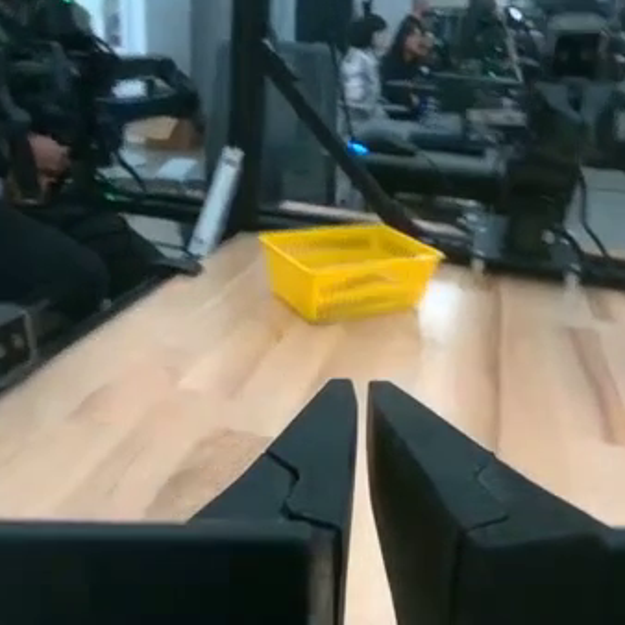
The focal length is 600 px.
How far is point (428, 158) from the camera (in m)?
1.035
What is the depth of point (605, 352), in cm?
54.0
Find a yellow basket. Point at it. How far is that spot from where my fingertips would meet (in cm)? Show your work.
Where the fingertips would meet: pixel (370, 401), depth ≈ 10.9 cm
Yellow basket: pixel (348, 270), depth ≈ 53.5 cm
Ahead = object depth - fingertip depth = 53.5 - 10.9 = 42.6 cm
Right of the fingertips ≈ 2.1 cm
Down from the fingertips ≈ -4.4 cm
Total distance = √(ahead² + right² + down²) = √(42.6² + 2.1² + (-4.4)²) = 42.9 cm
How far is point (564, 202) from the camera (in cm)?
68.5
